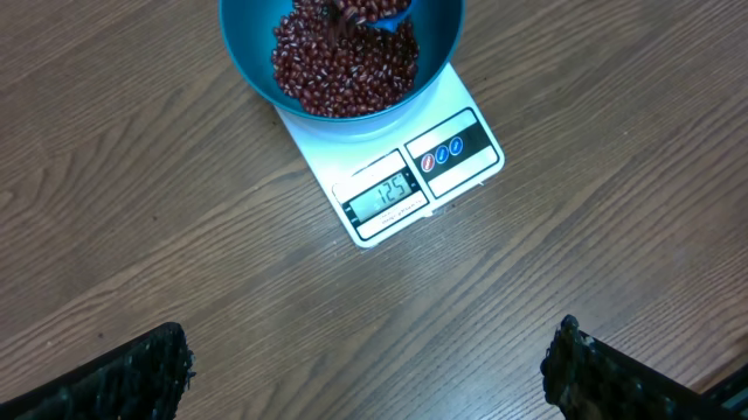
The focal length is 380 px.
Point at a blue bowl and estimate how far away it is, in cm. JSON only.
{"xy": [250, 16], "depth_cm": 28.8}
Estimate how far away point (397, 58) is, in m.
0.304
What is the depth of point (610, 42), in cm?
35.7
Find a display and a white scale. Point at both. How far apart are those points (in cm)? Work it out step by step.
Display: pixel (393, 190), depth ≈ 33.2 cm
White scale: pixel (395, 162), depth ≈ 33.1 cm
Difference in the image plane ≈ 2.4 cm
Depth difference = 33.2 - 33.1 = 0.1 cm
Total distance = sqrt(difference in the image plane^2 + depth difference^2) = sqrt(2.4^2 + 0.1^2) = 2.4 cm
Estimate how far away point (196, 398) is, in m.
0.336
